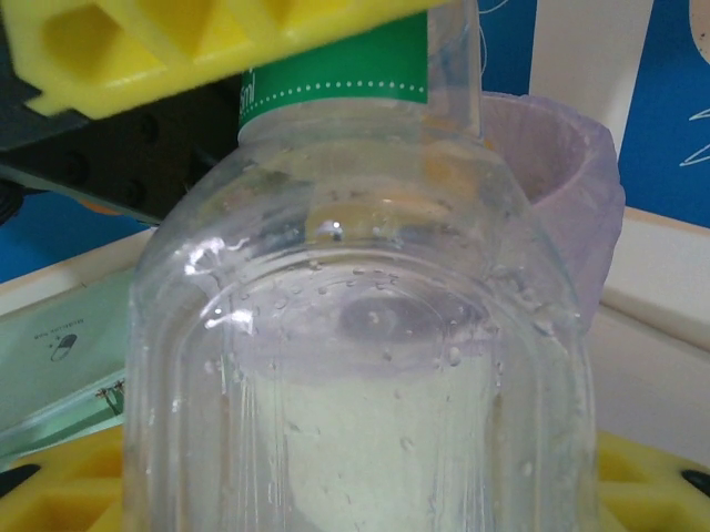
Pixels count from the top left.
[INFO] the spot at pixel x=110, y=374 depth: 43.2 centimeters
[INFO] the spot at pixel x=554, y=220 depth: 17.9 centimeters
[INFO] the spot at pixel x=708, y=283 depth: 46.9 centimeters
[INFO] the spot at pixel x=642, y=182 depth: 48.2 centimeters
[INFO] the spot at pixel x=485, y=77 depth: 59.0 centimeters
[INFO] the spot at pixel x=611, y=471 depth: 6.4 centimeters
